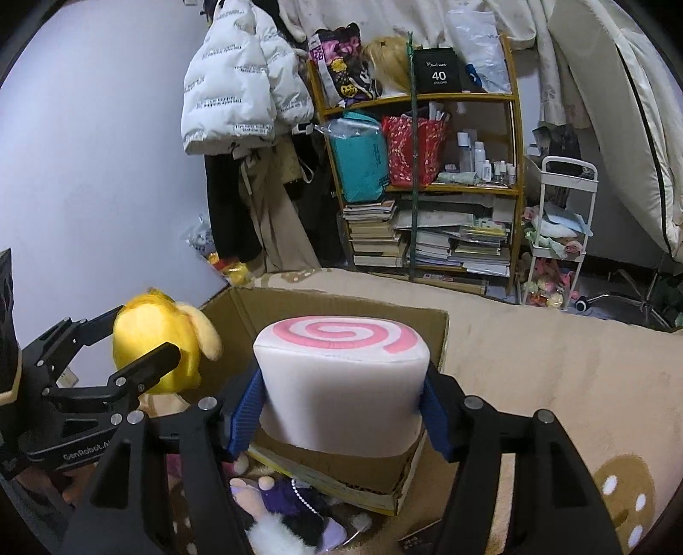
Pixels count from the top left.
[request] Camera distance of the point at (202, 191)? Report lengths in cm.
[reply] 104.3cm
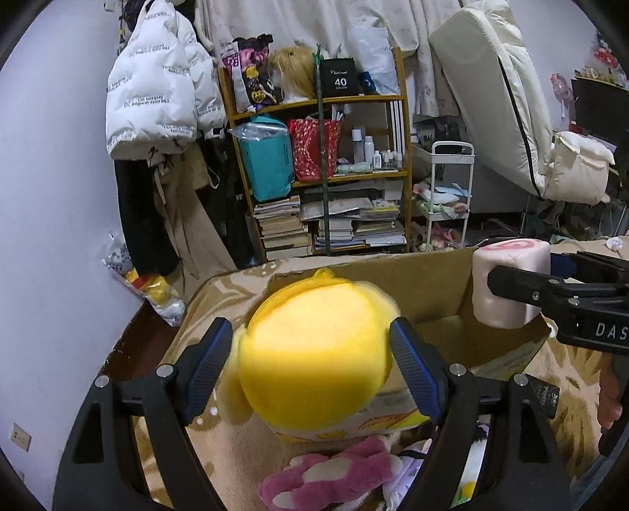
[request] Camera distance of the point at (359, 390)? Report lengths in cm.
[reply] 9.7cm
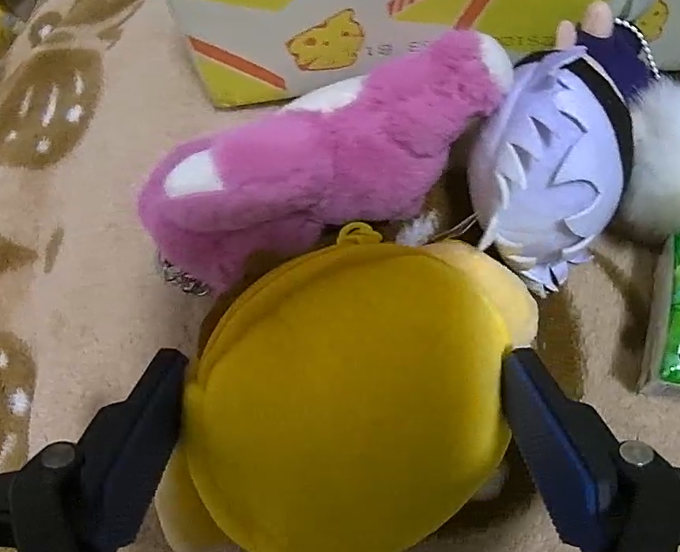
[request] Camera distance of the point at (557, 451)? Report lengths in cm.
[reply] 7.9cm
